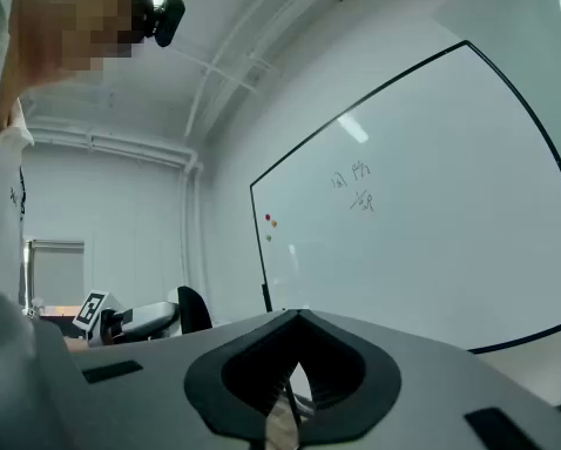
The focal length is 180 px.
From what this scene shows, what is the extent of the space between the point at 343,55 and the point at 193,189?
97.03 inches

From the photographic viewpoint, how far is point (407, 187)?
1.420 ft

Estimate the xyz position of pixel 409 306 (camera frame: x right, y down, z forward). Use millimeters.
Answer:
(371, 245, 414)

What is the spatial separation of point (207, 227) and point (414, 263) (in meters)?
2.497

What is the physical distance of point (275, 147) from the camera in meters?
1.560

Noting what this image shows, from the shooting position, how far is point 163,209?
86.36 inches

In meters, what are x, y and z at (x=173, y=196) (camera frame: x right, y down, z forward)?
(-1.506, -0.380, 2.309)

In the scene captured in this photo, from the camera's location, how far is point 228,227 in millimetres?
2157

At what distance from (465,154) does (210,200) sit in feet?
9.176

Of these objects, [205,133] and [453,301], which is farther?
[205,133]

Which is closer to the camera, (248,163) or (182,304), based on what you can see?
(182,304)

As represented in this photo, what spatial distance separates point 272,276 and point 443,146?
34.66 inches

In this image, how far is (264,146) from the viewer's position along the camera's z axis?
1688 mm

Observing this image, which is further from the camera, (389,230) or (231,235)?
(231,235)

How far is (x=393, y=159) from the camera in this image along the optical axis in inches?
18.19

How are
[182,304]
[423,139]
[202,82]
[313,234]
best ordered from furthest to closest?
[202,82] > [313,234] > [423,139] > [182,304]

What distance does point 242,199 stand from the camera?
1.948m

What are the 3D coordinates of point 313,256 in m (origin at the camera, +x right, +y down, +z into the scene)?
(0.133, 0.129, 0.695)

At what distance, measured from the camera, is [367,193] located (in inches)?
20.93

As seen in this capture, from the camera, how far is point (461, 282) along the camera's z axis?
30.9 centimetres

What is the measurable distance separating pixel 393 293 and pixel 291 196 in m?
0.567

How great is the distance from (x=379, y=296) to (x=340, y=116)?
0.674 m

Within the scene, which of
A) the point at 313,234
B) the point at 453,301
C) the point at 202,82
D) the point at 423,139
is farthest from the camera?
the point at 202,82
